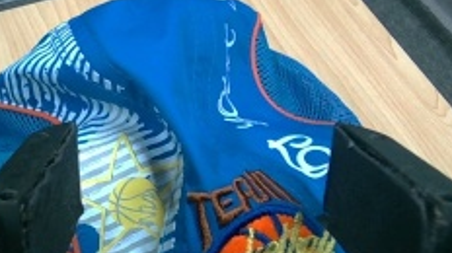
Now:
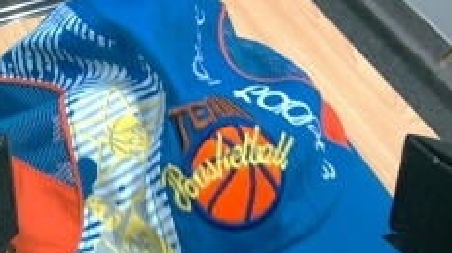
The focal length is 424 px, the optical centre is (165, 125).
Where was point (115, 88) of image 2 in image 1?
[125, 141]
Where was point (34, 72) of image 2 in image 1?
[31, 101]
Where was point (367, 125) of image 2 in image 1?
[403, 129]
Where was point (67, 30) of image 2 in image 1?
[66, 65]
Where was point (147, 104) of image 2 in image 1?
[162, 165]
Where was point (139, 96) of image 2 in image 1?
[152, 155]
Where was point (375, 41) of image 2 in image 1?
[410, 22]
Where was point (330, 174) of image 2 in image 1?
out of view
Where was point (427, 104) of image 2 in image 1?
out of view
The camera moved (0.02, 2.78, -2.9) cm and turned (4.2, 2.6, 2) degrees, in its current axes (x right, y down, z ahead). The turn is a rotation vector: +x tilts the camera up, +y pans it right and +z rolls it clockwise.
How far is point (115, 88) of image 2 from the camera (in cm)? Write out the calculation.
In image 1: (125, 141)
Lens distortion: small
Corrected for the turn = (125, 141) rotated by (-4.2, -2.6, -2) degrees = (106, 174)
Disparity in y = 174 - 88 = 86 px
Pixels from centre = 174 - 125 = 49 px
Depth = (focal length * move down - pixels from centre * move ahead) / disparity = (424 * 2.78 - 49 * (-2.9)) / 86 = (1178.72 - (-142.1)) / 86 = 1320.82 / 86 = 15.4 cm
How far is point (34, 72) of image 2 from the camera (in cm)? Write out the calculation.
In image 1: (31, 101)
Lens distortion: small
Corrected for the turn = (31, 101) rotated by (-4.2, -2.6, -2) degrees = (9, 137)
Disparity in y = 137 - 72 = 65 px
Pixels from centre = 137 - 125 = 12 px
Depth = (focal length * move down - pixels from centre * move ahead) / disparity = (424 * 2.78 - 12 * (-2.9)) / 65 = (1178.72 - (-34.8)) / 65 = 1213.52 / 65 = 18.7 cm
